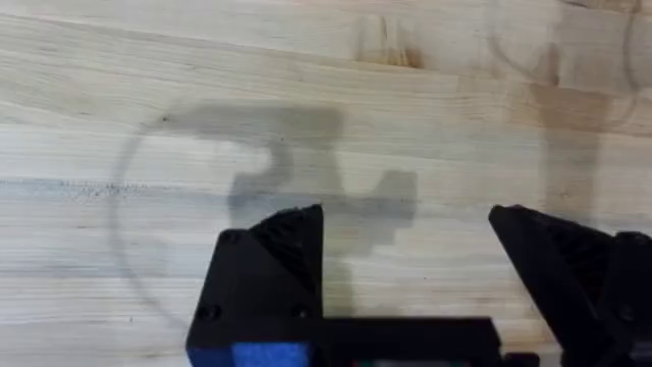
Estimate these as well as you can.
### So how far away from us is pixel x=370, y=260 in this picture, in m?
The camera is 0.403 meters from pixel x=370, y=260.

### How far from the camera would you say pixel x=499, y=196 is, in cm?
Depth: 42.1 centimeters.

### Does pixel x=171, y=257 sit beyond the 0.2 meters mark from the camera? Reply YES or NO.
YES

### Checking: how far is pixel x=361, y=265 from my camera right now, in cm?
Estimated at 40.1 centimeters.

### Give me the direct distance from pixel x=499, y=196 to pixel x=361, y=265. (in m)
My estimate is 0.177 meters.

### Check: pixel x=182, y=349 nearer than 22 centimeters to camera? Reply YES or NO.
NO

